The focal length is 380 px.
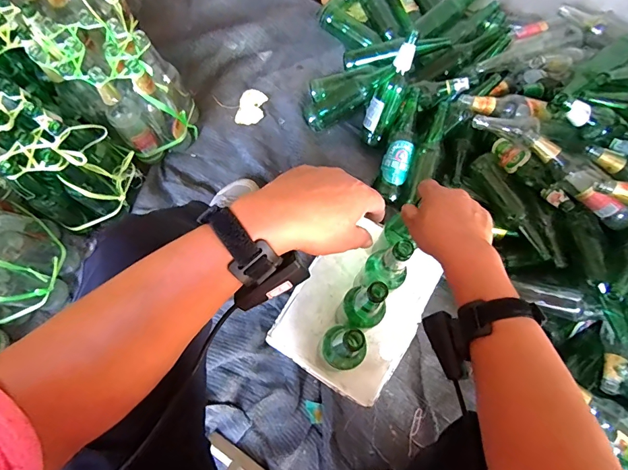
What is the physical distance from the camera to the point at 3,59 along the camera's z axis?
787mm

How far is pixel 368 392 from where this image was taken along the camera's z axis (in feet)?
2.281

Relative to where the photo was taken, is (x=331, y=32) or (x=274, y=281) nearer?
(x=274, y=281)

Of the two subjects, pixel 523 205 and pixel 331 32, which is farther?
pixel 331 32

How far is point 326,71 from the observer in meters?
1.037

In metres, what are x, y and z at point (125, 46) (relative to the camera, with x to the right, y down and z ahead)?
(-0.379, -0.380, 0.770)

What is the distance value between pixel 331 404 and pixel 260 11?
105.2 cm

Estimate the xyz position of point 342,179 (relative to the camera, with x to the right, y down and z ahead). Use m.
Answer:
(0.026, -0.051, 0.352)

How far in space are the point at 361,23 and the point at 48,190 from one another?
0.919m

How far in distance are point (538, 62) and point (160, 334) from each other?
2.920ft

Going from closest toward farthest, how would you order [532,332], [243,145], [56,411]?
[56,411] < [532,332] < [243,145]

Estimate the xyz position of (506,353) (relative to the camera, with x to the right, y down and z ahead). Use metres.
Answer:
(0.167, 0.103, 0.334)

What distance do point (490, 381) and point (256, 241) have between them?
9.35 inches

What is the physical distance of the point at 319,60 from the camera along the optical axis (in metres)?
1.050

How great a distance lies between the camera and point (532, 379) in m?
0.309

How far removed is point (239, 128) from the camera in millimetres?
976

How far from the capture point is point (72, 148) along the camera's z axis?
28.19 inches

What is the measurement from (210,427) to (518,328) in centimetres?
66.4

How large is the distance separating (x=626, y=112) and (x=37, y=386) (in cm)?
98.8

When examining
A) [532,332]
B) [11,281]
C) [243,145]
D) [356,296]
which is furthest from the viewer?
[243,145]

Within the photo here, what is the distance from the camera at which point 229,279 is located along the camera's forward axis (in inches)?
12.18

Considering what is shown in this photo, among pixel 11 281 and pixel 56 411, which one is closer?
pixel 56 411

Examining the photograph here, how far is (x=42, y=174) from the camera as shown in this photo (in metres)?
0.737
